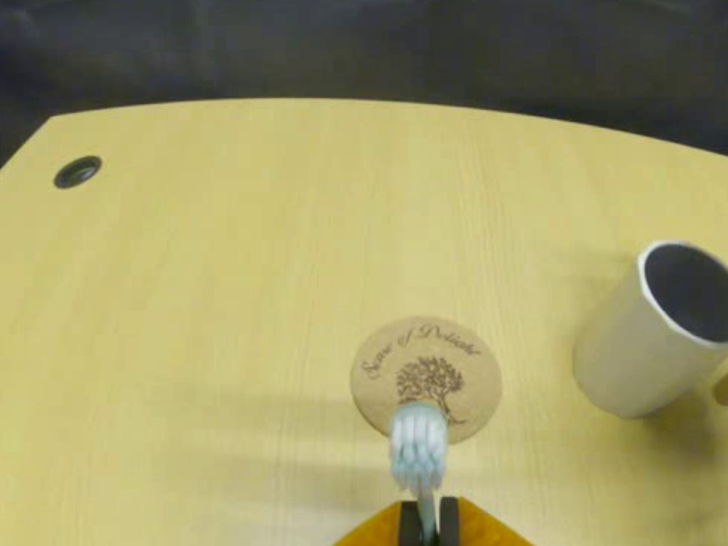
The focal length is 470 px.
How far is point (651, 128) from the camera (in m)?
0.74
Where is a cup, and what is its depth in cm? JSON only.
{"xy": [670, 323], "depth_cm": 25.1}
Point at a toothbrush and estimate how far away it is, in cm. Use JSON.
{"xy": [419, 427], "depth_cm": 10.5}
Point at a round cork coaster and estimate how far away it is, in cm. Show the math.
Location: (425, 360)
Edge pixels: (352, 369), (500, 386)
Apparent size = √((500 - 352)² + (386 - 369)²) = 149 px
Real size ≈ 11.0 cm
Depth = focal length × real size / apparent size = 470 × 11.0 / 149 = 34.7 cm
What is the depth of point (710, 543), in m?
0.27
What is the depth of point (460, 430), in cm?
31.7
